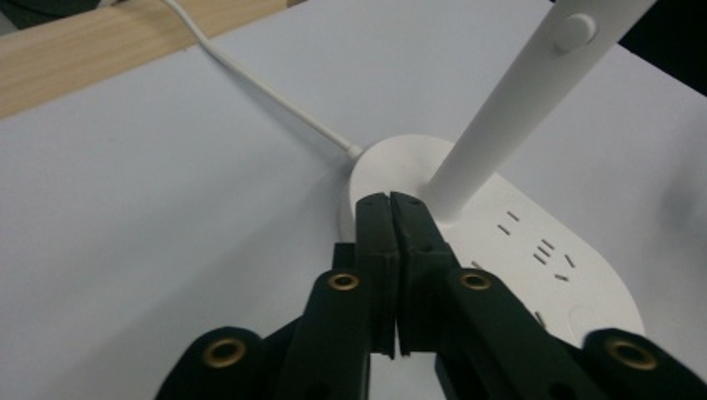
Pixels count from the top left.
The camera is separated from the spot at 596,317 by 18.4 cm.
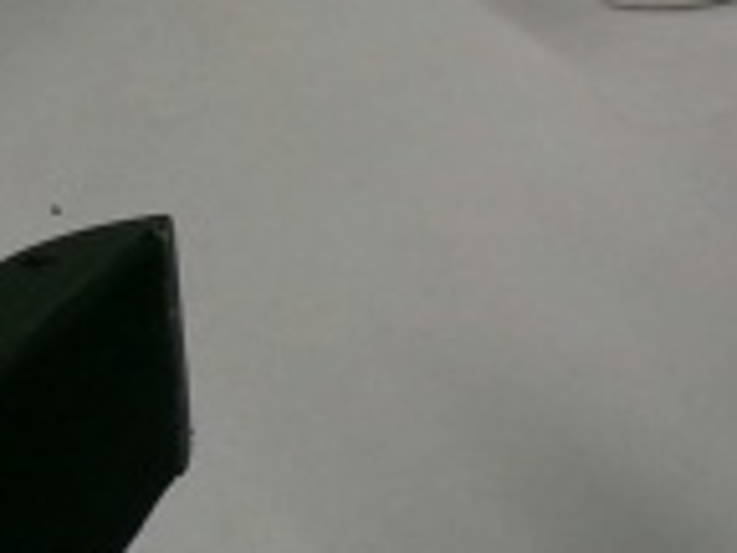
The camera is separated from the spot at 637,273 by 18.9 cm.
